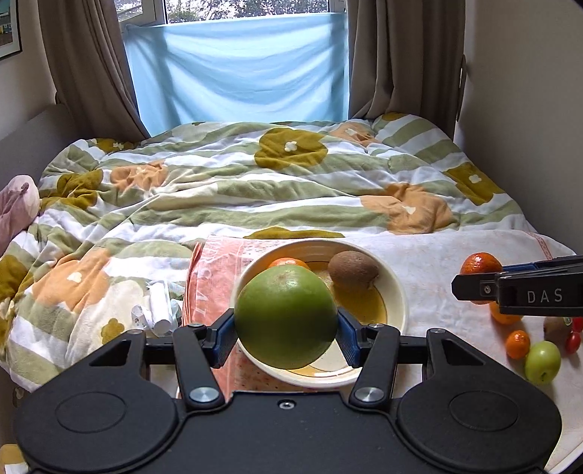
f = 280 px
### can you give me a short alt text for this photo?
a black gripper with a green fruit above a plate of fruit, with a patterned bedspread behind.

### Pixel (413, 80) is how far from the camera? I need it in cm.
107.2 cm.

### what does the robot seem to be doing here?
it seems to be moving a round green fruit over a plate of other fruit.

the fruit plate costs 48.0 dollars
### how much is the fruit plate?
48.0 dollars

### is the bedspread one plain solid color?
no, it has a camouflage-like pattern of several colors.

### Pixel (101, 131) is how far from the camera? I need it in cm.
117.1 cm.

